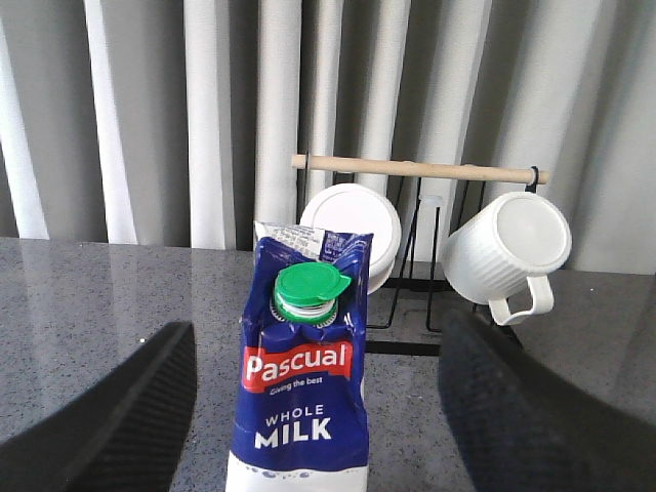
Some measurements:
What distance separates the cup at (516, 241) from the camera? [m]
around 0.423 m

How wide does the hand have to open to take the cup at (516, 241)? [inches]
around 4.5 in

